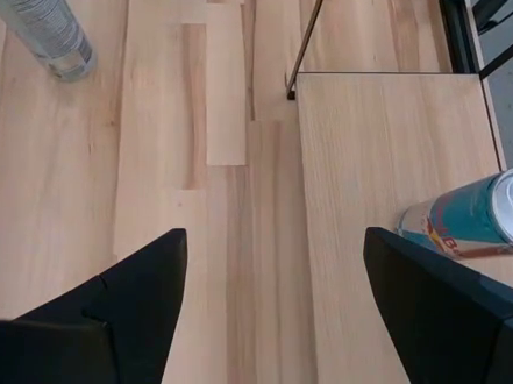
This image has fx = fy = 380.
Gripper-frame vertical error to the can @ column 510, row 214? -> 0.043 m down.
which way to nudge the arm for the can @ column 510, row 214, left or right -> Right.
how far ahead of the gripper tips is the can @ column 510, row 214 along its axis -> 0.104 m.
